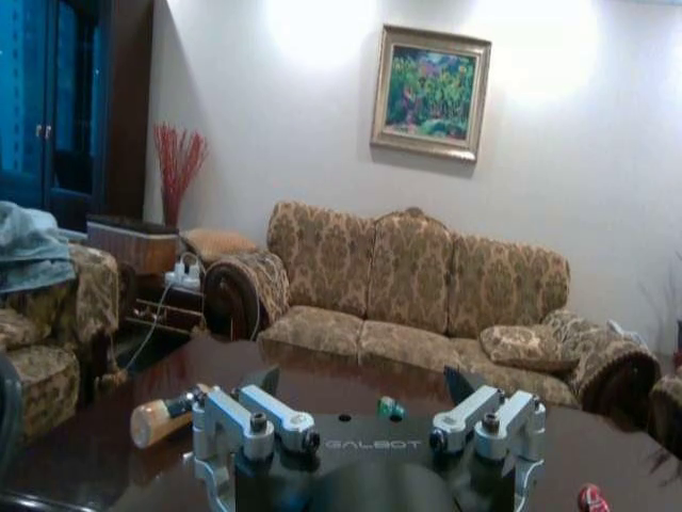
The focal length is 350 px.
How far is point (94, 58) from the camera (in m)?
2.39
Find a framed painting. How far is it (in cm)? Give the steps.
Position in the image: (432, 82)
Edge pixels: (378, 86), (484, 101)
Size in pixels = sqrt((484 - 378)^2 + (101 - 86)^2) = 107 px
Real size: about 78.3 cm
Depth = focal length * real size / size in pixels = 350 * 78.3 / 107 = 256.1 cm
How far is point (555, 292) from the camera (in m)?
2.23
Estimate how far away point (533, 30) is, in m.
2.48
